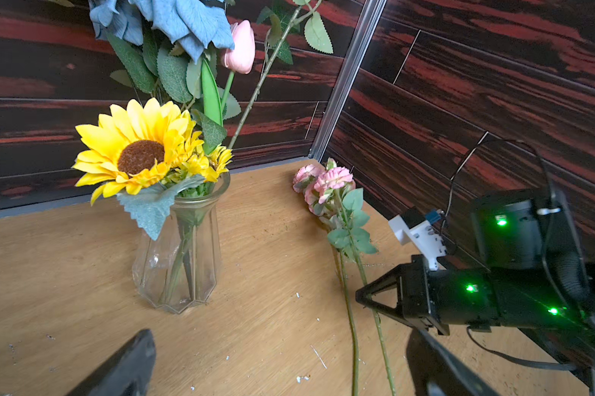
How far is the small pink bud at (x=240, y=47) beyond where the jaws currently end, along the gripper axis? Something like 0.219 metres.
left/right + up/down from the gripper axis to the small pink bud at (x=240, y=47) You'd move 0.034 metres to the left and 0.098 metres up.
